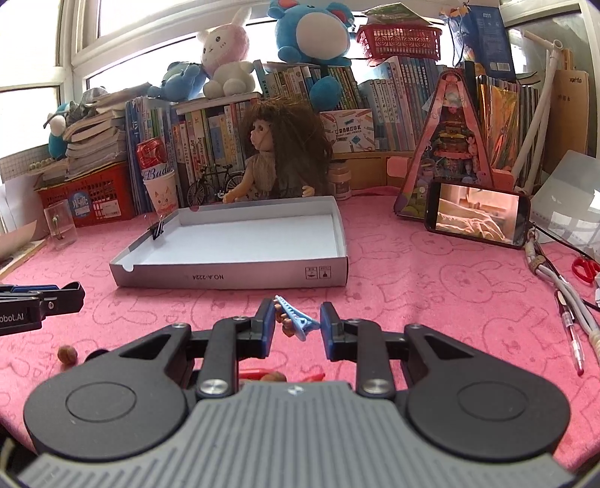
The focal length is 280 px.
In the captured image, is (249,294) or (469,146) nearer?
(249,294)

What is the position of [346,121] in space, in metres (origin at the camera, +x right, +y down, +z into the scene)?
(0.111, -0.261, 0.575)

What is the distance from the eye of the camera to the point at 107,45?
24.61 inches

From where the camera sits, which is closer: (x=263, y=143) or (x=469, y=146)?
(x=469, y=146)

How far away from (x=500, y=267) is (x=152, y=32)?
1069mm

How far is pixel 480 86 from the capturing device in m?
0.49

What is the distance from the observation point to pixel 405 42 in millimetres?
520

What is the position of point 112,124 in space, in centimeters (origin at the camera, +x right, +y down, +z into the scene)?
(-45.5, -28.3, 54.3)

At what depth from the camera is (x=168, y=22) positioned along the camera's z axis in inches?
24.08

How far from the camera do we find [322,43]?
1.835ft

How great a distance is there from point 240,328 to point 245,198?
490 millimetres

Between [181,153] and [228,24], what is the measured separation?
15.30 inches

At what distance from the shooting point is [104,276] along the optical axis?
1.164 ft

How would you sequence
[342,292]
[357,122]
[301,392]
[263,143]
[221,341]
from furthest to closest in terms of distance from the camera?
[357,122] > [263,143] > [342,292] > [221,341] > [301,392]

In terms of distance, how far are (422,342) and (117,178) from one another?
2.429ft

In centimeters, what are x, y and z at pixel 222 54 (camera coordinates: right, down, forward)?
(-18.9, -47.5, 59.3)

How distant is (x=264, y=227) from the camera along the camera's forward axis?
0.47 metres

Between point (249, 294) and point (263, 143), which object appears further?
point (263, 143)

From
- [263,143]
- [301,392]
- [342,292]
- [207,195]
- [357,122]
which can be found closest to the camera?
[301,392]

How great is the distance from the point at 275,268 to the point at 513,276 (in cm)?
28.7

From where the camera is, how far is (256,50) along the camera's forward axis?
0.63 metres

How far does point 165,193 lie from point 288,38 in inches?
18.38

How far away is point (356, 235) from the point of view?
0.41m
